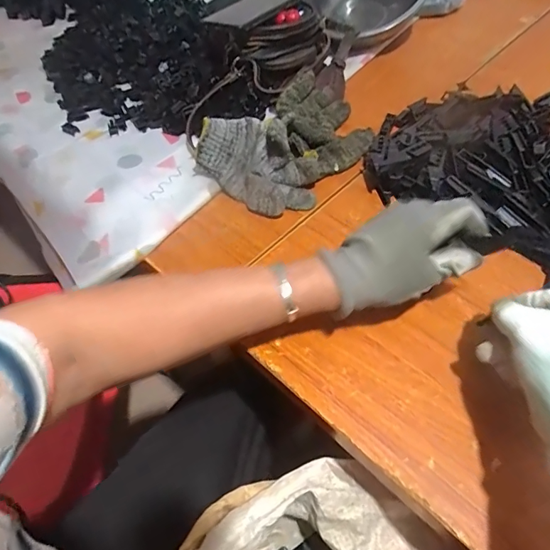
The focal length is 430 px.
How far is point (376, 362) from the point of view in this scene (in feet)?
1.27

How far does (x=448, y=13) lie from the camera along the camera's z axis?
74.2cm

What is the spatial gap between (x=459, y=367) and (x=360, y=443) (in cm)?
11.2

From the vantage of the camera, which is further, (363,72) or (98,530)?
(363,72)

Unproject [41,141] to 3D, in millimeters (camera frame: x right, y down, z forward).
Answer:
(-323, -184, 600)

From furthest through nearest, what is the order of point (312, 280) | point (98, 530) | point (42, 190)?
point (42, 190), point (98, 530), point (312, 280)

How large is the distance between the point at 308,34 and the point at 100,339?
53.0cm

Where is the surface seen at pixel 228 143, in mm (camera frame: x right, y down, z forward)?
(-56, -157, 518)

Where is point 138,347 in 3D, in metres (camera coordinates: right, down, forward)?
(-0.098, 0.052, 0.312)

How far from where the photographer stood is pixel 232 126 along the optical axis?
51.9 centimetres

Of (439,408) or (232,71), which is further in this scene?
(232,71)

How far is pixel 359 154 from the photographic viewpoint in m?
0.54

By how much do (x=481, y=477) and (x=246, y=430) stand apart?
272mm

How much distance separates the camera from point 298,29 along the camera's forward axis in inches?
23.92

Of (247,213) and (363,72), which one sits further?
(363,72)

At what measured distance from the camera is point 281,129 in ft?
1.63

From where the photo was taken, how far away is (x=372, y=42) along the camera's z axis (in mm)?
673

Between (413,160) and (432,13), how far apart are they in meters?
0.42

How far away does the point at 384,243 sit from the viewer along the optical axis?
0.35m

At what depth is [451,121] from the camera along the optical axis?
0.55m

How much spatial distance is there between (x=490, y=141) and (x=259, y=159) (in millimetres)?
277

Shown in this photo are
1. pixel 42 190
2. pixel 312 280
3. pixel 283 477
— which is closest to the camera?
pixel 312 280

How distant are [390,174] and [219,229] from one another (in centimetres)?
19.9
